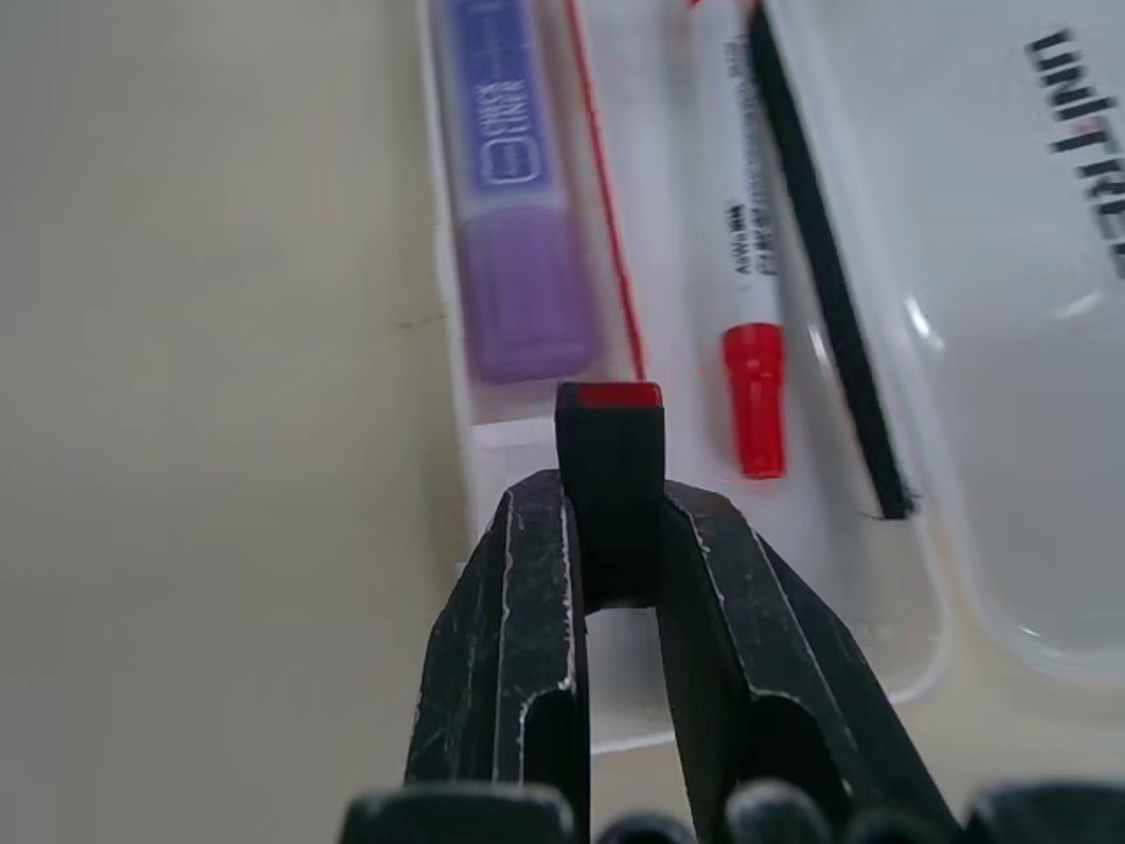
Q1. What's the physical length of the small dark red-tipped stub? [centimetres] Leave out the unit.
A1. 2.8

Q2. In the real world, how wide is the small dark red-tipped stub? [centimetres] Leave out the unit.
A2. 1.2

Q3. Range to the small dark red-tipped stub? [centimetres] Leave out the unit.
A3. 8.7

